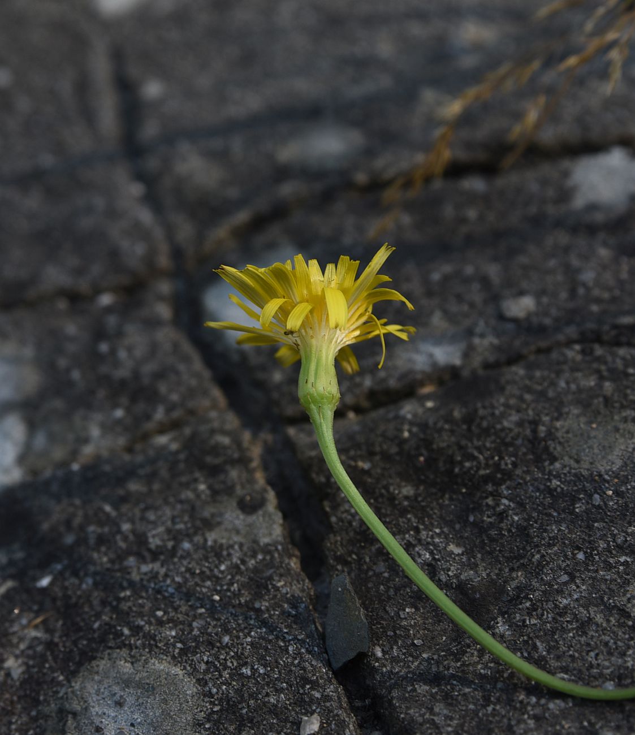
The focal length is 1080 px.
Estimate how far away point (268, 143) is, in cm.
25.3
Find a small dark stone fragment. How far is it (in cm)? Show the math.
Location: (345, 624)
Edges: (343, 574), (346, 662)
Span in pixels = sqrt((346 - 343)^2 + (662 - 574)^2) = 88 px
Actual span ≈ 1.3 cm
Depth = focal length * actual span / span in pixels = 1080 * 1.3 / 88 = 16.0 cm
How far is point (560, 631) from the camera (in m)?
0.16
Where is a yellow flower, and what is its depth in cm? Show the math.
Location: (314, 306)
Edges: (206, 323), (412, 308)
Span in pixels = sqrt((412 - 206)^2 + (323 - 308)^2) = 207 px
Actual span ≈ 3.2 cm
Depth = focal length * actual span / span in pixels = 1080 * 3.2 / 207 = 16.7 cm
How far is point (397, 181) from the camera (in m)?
0.24
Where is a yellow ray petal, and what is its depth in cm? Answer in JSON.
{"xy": [386, 297], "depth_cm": 16.9}
